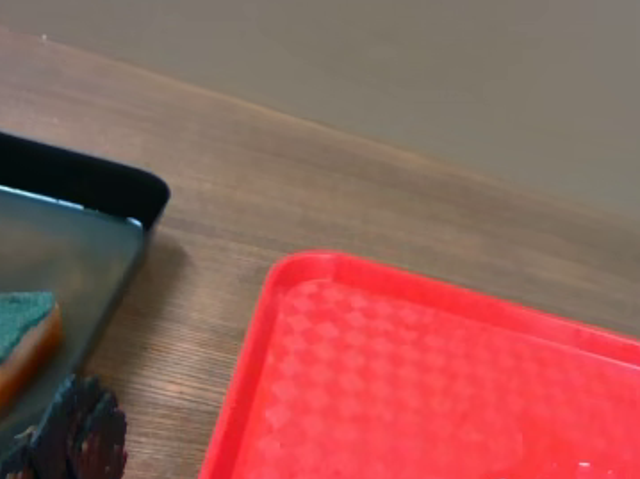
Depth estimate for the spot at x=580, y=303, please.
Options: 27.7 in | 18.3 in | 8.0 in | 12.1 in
18.3 in
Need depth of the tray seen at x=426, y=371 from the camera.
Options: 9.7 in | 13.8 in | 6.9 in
13.8 in
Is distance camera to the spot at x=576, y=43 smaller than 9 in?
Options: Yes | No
No
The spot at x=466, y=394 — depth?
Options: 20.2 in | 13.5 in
13.5 in
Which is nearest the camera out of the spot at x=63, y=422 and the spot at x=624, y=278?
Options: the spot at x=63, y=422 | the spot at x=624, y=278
the spot at x=63, y=422
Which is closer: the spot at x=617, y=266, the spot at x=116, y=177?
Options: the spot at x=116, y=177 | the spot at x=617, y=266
the spot at x=116, y=177
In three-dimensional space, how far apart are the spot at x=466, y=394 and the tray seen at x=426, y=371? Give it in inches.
1.1 in.
